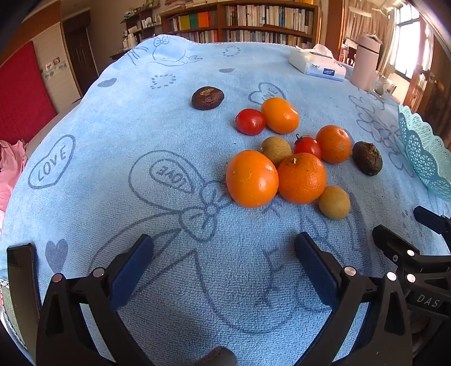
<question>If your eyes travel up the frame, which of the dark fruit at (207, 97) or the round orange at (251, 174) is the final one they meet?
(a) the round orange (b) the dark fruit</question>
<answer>b</answer>
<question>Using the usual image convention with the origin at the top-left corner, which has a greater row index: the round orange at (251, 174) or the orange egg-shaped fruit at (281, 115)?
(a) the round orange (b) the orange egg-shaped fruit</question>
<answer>a</answer>
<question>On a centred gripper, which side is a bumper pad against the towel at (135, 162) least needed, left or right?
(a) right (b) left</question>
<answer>a</answer>
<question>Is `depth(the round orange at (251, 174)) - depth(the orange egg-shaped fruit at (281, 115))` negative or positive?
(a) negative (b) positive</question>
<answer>a</answer>
